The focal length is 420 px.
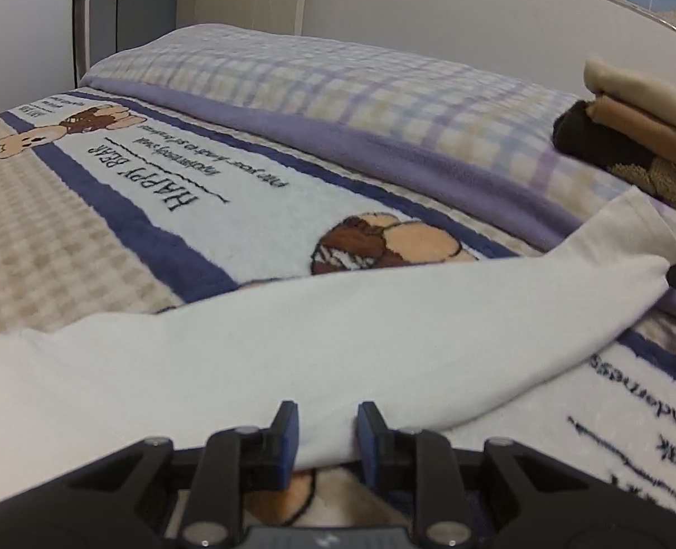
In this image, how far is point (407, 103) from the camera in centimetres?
39.4

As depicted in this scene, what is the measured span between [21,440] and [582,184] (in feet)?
1.29

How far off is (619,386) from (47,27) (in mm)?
1658

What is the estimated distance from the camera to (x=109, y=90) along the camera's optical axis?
734mm

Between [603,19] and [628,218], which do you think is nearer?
[628,218]

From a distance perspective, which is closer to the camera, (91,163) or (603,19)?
(91,163)

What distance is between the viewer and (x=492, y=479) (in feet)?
0.27

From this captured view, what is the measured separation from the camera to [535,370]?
188mm

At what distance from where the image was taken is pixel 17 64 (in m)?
0.94

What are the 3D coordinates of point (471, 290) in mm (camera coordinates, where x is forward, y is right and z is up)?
(230, 76, -8)

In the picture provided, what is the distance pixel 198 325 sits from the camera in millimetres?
193

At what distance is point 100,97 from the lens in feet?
2.31

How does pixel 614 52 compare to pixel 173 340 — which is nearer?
pixel 173 340

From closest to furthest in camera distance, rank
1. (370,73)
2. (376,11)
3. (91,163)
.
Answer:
(91,163) → (370,73) → (376,11)

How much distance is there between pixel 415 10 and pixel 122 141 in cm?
134.4

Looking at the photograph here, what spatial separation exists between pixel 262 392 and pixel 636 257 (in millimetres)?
276

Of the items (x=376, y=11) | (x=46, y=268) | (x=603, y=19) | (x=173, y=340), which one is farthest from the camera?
(x=376, y=11)

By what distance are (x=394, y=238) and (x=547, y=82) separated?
4.164 ft

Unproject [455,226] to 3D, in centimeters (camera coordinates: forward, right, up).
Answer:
(31.9, 9.3, 3.9)

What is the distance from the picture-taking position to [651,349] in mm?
227

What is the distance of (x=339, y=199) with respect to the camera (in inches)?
13.43

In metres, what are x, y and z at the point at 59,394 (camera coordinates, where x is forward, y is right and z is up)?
(0.144, -0.119, -0.049)

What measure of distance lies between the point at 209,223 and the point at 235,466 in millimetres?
238
